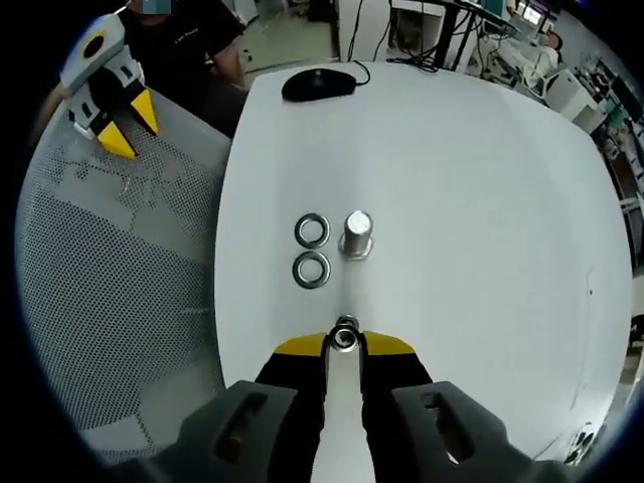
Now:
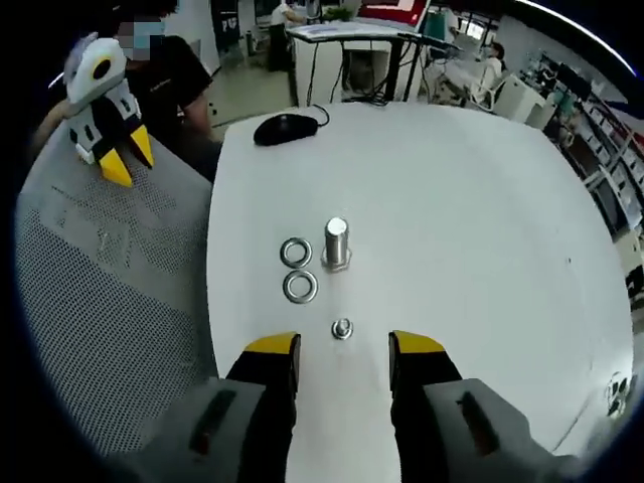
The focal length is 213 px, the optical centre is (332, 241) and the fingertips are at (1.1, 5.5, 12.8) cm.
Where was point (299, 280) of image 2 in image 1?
[311, 262]
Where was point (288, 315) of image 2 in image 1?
[295, 299]
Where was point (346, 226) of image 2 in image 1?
[370, 224]
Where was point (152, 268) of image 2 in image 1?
[159, 226]
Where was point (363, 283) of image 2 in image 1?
[380, 276]
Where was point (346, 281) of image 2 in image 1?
[363, 272]
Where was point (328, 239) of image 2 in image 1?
[348, 235]
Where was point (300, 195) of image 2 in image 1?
[325, 164]
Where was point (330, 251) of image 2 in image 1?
[349, 243]
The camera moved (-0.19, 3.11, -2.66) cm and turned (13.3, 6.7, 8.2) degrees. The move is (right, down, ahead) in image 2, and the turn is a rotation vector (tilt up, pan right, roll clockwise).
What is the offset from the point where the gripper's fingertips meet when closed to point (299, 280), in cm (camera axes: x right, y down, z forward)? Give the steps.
Same point in image 1: (311, 262)
Lens distortion: small
With the camera's turn undone = (311, 262) rotated by (-13.3, -6.7, -8.2) degrees = (291, 320)
Shift in y = 320 - 280 = 40 px
Pixels from centre = 320 - 241 = 79 px
Depth = (focal length * move down - pixels from centre * move ahead) / shift = (213 * 3.11 - 79 * (-2.66)) / 40 = (662.43 - (-210.14)) / 40 = 872.57 / 40 = 21.8 cm
Right of the camera = (x - centre x) * depth / focal length = (299 - 332) * 21.8 / 213 = -3.4 cm
Down from the camera = (y - centre y) * depth / focal length = (280 - 241) * 21.8 / 213 = 4.0 cm
From the fingertips = (right, down, depth) - fingertips = (-3.4, 4.0, 21.8) - (1.1, 5.5, 12.8) = (-4.5, -1.5, 9.0) cm
Between the fingers? no
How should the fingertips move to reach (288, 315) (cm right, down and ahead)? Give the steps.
Same point in image 1: (295, 299)
Lens distortion: small
With the camera's turn undone = (295, 299) rotated by (-13.3, -6.7, -8.2) degrees = (277, 367)
Shift in y = 367 - 315 = 52 px
Pixels from centre = 367 - 241 = 126 px
Depth = (focal length * move down - pixels from centre * move ahead) / shift = (213 * 3.11 - 126 * (-2.66)) / 52 = (662.43 - (-335.16)) / 52 = 997.59 / 52 = 19.2 cm
Right of the camera: about -4.2 cm
Down from the camera: about 7.1 cm
From the fingertips = (right, down, depth) - fingertips = (-4.2, 7.1, 19.2) - (1.1, 5.5, 12.8) = (-5.3, 1.6, 6.4) cm
Between the fingers? no
